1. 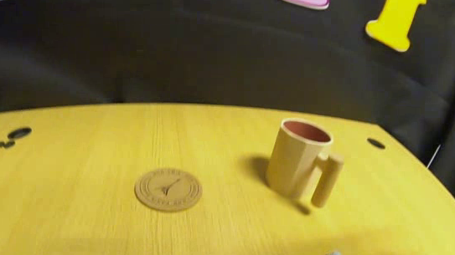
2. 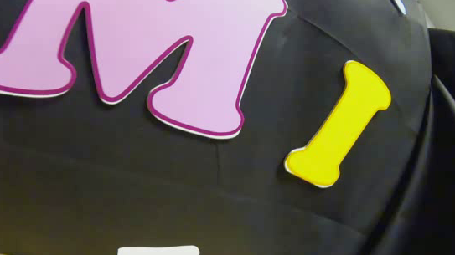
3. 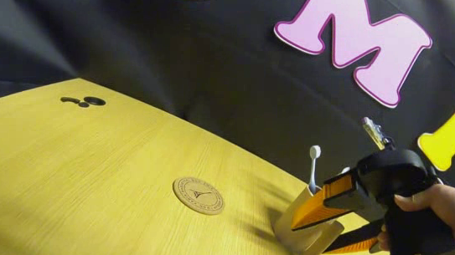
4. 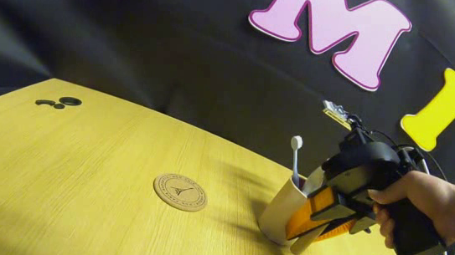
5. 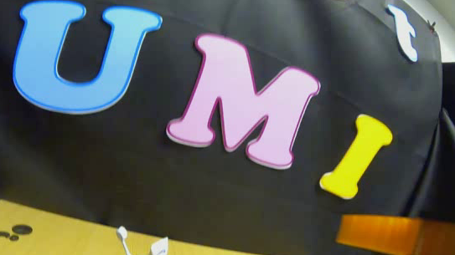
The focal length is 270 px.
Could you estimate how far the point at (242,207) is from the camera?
About 72.6cm

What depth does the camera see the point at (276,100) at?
About 70.1cm

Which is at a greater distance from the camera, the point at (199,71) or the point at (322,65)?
The point at (322,65)

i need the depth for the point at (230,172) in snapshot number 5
About 69.6cm

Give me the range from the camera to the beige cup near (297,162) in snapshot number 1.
About 35.4cm

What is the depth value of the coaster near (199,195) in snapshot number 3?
About 41.1cm

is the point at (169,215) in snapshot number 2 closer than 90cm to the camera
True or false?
True

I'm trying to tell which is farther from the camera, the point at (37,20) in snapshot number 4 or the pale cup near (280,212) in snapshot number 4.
The point at (37,20) in snapshot number 4

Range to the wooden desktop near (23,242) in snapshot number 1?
About 20.5cm

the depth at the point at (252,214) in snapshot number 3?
About 43.7cm

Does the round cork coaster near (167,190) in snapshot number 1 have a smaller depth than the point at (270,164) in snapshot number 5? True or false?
True

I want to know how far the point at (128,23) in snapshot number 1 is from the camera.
About 48.2cm

